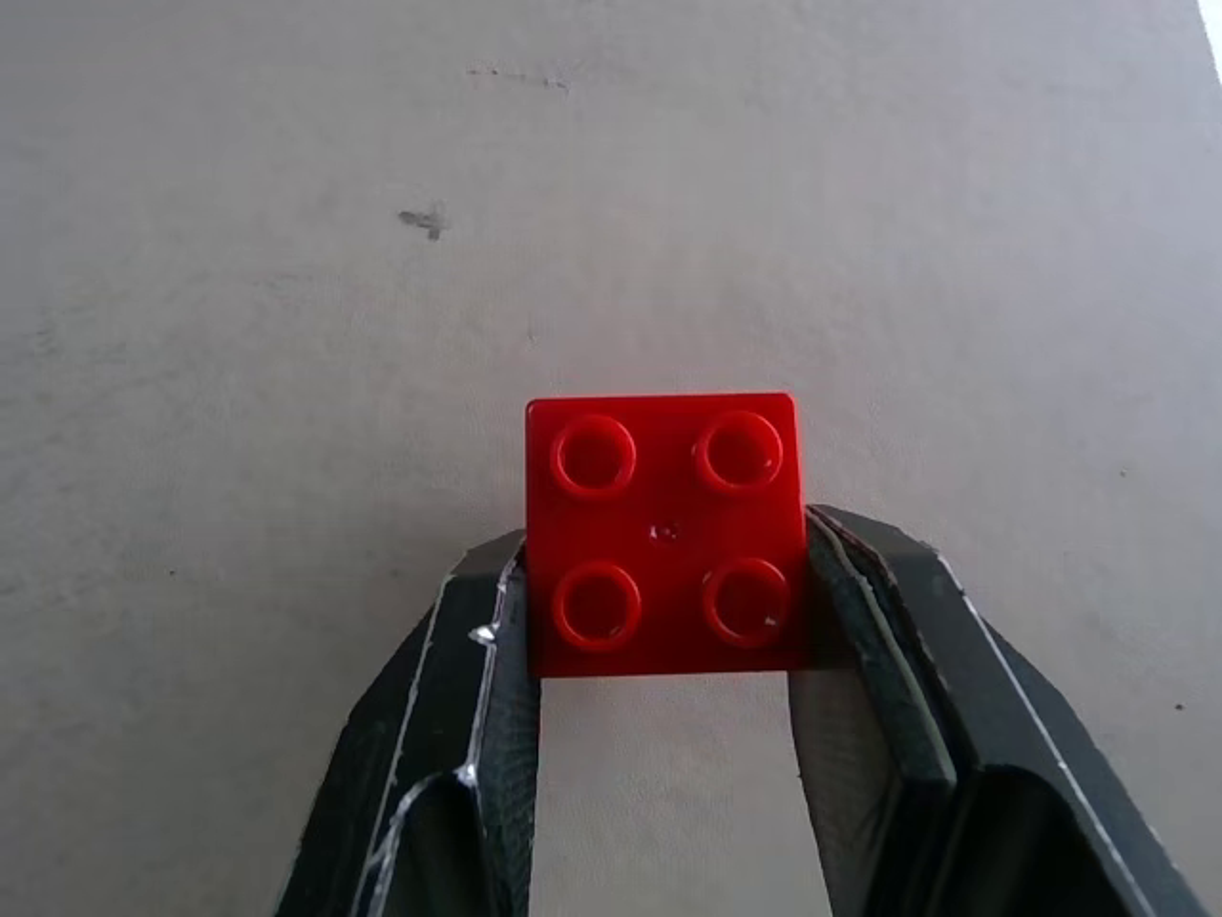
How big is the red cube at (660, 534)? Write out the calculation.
Physical size ≈ 3.1 cm
Endpoints: (527, 539), (803, 529)
Size in the image = √((803 − 527)² + (539 − 529)²) = 276 px
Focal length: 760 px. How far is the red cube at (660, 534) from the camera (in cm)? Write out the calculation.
Distance = focal length × physical size ÷ size in the image = 760 × 3.1 ÷ 276 = 8.5 cm
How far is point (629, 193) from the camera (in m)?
0.153
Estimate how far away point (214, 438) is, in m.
0.134
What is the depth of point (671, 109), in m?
0.159
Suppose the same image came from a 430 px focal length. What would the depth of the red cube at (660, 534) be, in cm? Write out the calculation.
Distance = focal length × physical size ÷ size in the image = 430 × 3.1 ÷ 276 = 4.8 cm
